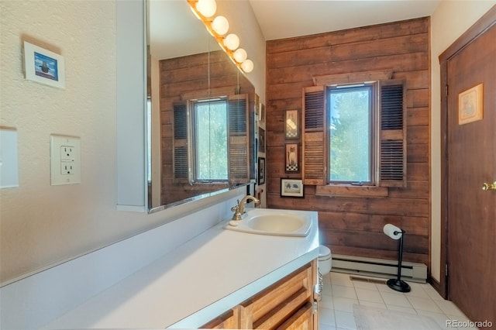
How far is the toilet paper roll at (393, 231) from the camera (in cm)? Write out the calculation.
Edge pixels: (383, 227), (401, 236)
True size ≈ 19.1 cm
Size in pixels = √((401 - 383)² + (236 - 227)²) = 20 px
Focal length ≈ 220 px
Distance from the camera = focal length · true size / size in pixels = 220 · 19.1 / 20 = 210.1 cm
